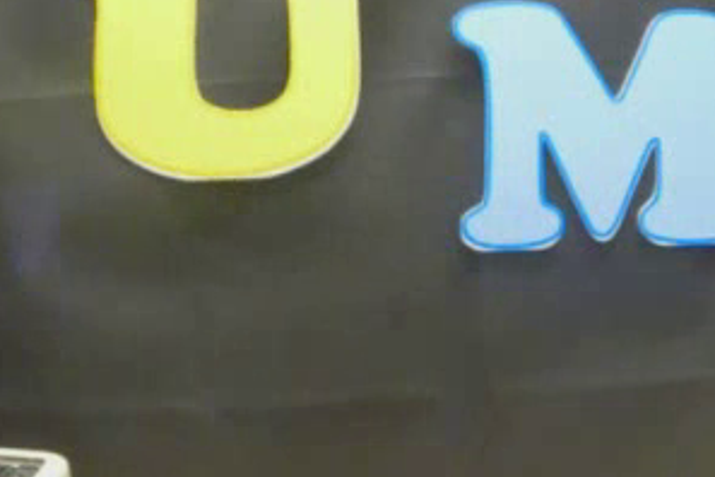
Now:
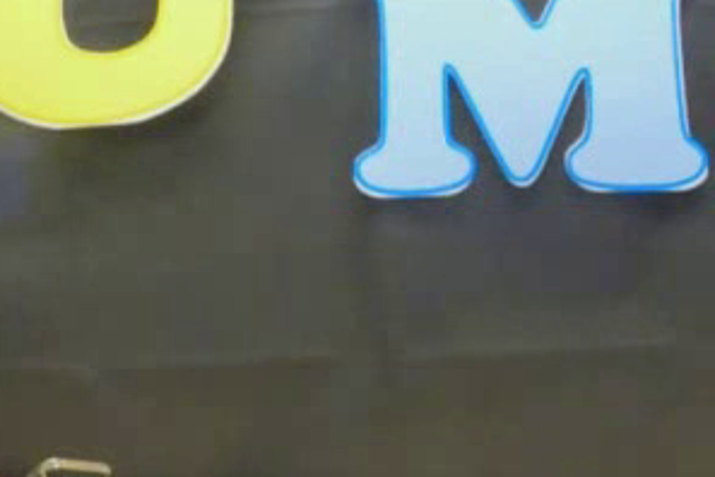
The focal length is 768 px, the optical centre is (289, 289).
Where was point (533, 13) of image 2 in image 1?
[613, 88]
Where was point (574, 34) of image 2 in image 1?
[647, 108]
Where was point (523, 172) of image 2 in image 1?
[603, 228]
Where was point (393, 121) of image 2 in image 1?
[495, 183]
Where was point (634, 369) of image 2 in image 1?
[692, 398]
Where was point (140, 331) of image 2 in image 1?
[258, 371]
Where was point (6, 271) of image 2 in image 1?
[124, 313]
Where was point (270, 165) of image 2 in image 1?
[380, 218]
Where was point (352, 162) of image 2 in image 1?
[459, 219]
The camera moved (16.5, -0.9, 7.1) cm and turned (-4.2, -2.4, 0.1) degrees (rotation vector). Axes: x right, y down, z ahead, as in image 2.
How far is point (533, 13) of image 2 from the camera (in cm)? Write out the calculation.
Match in image 1: (613, 88)
Lens distortion: too large to triangulate
Depth ~ 71.2 cm
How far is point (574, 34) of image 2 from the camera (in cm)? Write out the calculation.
Match in image 1: (647, 108)
Lens distortion: too large to triangulate
Depth ~ 71.3 cm
